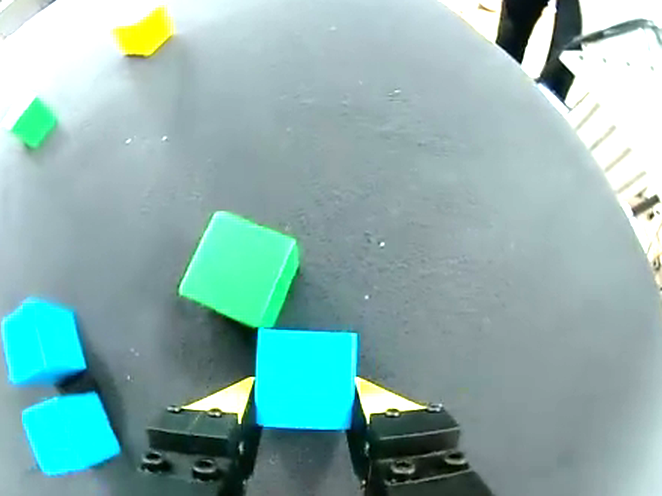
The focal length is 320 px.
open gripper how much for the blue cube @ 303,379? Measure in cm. Roughly 3.0 cm.
